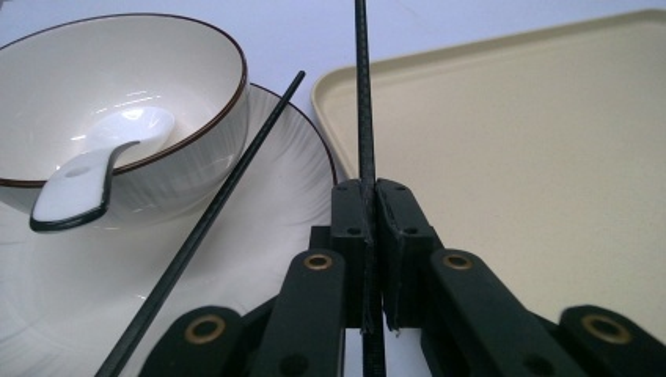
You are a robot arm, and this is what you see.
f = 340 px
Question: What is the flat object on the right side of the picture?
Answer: A beige tray

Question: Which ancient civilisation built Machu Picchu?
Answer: Machu Picchu was built by the Inca in the 15th century.

Question: Which sits in front relative to the camera, the plate at pixel <291, 165> or the white spoon at pixel <87, 172>? Use a full sentence.
Answer: Comparing the plate at pixel <291, 165> with the white spoon at pixel <87, 172>, the nearer to the camera is the white spoon.

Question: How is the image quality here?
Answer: The picture is evenly lit and fairly clear, though a little soft and grainy.

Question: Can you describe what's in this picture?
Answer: A black gripper holds a dark chopstick upright over a table setting, with dishes and another chopstick on the left and a beige tray on the right.

